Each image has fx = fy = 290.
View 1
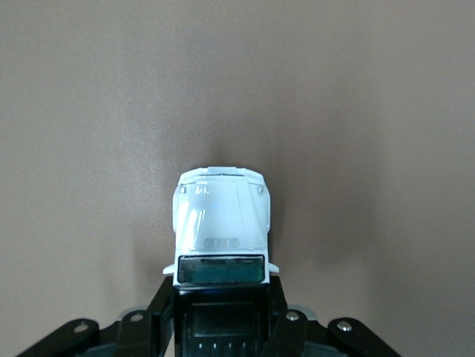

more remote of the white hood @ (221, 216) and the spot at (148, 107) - the spot at (148, 107)
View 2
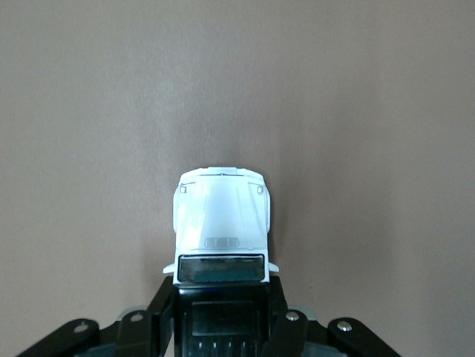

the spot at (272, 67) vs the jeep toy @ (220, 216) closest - the jeep toy @ (220, 216)
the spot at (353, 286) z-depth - 0.174 metres
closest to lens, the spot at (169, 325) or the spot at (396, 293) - the spot at (169, 325)
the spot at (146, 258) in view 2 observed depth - 0.170 metres
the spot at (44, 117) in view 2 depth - 0.166 metres
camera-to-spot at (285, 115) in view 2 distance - 0.170 metres
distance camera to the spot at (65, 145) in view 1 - 0.161 metres
